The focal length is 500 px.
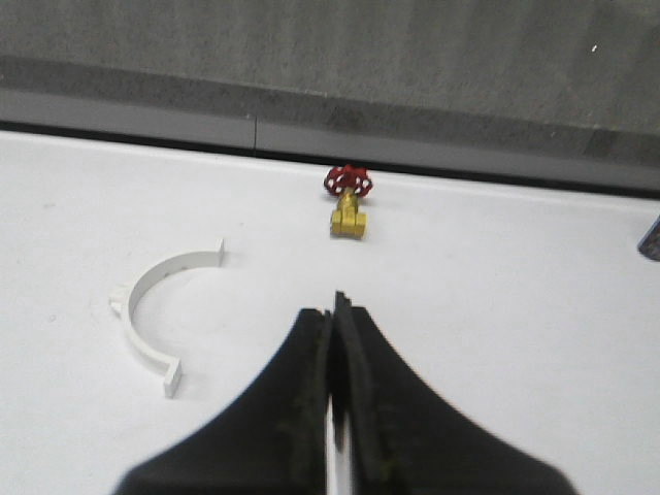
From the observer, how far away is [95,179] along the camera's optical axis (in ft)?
1.73

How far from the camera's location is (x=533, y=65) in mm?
558

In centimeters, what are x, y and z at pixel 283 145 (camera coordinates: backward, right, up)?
(-58.7, -5.6, 9.1)

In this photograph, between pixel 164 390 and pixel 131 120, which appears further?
pixel 131 120

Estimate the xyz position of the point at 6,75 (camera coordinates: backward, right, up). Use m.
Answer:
(-0.529, -0.337, 0.155)

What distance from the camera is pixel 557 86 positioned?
0.58m

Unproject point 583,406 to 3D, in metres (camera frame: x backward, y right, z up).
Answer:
(-0.397, 0.196, -0.142)

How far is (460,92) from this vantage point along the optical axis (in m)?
0.57

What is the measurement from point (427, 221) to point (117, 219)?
0.32 metres

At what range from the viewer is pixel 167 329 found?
40.8cm

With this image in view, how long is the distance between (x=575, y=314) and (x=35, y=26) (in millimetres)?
600

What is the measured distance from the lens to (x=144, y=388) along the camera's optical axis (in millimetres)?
369

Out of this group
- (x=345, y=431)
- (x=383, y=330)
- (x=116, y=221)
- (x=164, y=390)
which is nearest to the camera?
(x=345, y=431)

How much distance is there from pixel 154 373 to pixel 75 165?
10.94 inches

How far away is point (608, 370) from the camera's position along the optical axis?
42.6cm

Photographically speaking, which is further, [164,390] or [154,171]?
[154,171]

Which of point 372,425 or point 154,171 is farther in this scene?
point 154,171

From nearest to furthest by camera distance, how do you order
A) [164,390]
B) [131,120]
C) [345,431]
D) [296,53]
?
1. [345,431]
2. [164,390]
3. [296,53]
4. [131,120]

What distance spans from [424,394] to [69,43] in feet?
1.87

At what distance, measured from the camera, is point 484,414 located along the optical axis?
1.260 ft

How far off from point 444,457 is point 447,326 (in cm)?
39.3

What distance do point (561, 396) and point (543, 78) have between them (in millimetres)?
348

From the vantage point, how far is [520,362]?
1.382 ft
